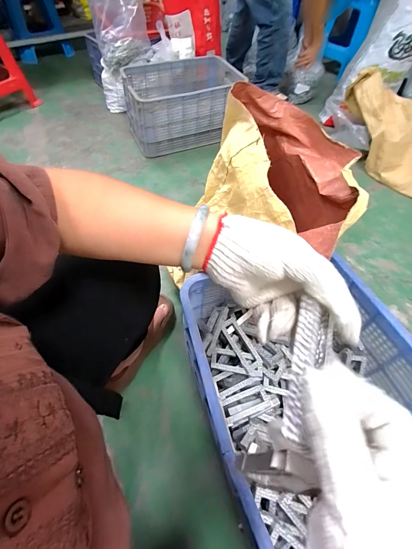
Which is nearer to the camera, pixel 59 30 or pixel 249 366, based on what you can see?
pixel 249 366

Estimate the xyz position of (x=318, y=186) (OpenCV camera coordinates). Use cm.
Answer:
(23.2, -18.8, 57.2)

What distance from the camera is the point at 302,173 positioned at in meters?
0.613

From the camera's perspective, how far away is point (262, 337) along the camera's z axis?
245 millimetres

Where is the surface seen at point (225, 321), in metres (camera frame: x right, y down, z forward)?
(0.041, 0.097, 0.679)

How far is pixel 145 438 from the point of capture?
69.5 centimetres

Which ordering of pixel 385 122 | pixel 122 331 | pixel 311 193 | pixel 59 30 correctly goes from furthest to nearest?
pixel 59 30 > pixel 385 122 > pixel 311 193 > pixel 122 331

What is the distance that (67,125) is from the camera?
1.470m

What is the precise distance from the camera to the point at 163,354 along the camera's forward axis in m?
0.788

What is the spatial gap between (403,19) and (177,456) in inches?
67.15

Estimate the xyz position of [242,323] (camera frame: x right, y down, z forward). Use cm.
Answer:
(8.3, 10.5, 70.4)

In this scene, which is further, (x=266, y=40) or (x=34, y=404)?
(x=266, y=40)

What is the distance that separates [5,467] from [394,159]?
4.691ft

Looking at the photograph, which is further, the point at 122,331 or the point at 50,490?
the point at 122,331

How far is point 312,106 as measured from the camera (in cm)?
158.2

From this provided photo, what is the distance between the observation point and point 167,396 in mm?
741

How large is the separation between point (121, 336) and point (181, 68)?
134.6 centimetres

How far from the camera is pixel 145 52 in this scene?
49.74 inches

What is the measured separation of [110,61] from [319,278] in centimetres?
160.7

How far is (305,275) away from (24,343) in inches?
8.71

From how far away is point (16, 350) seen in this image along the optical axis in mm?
211

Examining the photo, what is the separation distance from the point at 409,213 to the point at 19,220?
1265 mm

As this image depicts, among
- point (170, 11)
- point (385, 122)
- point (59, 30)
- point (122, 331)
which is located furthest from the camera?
point (59, 30)
